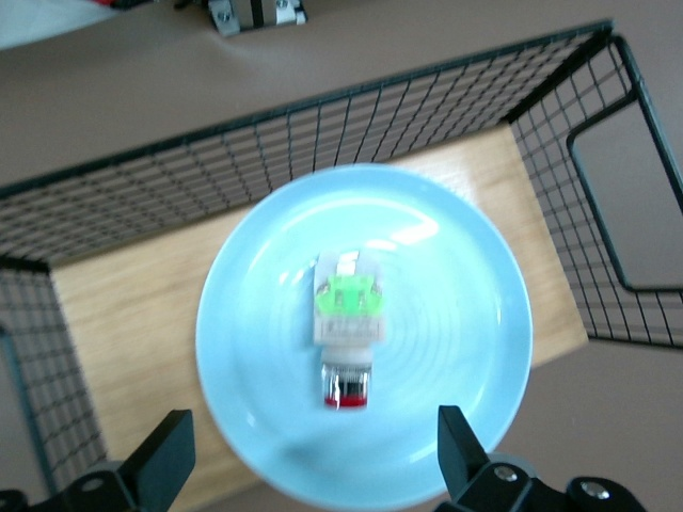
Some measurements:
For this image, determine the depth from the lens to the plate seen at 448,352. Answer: approximately 24.7 cm
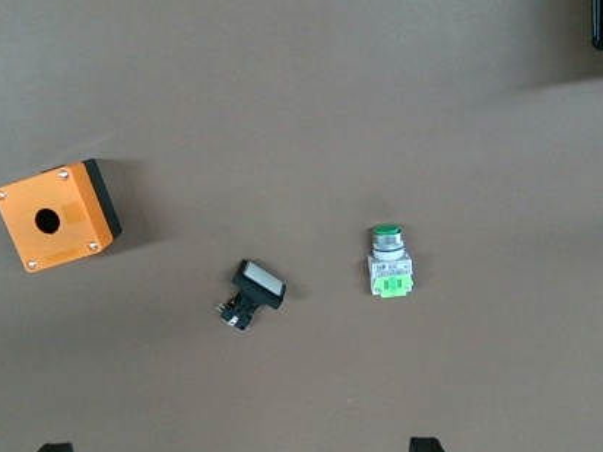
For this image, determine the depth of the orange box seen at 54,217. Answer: approximately 48.1 cm
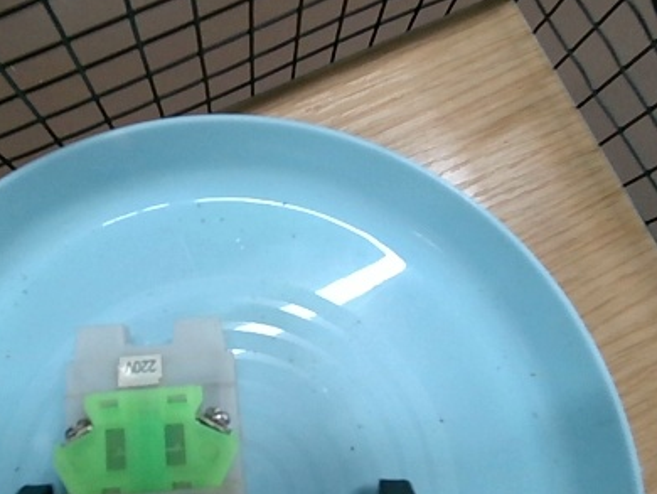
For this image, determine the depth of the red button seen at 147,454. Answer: approximately 12.9 cm
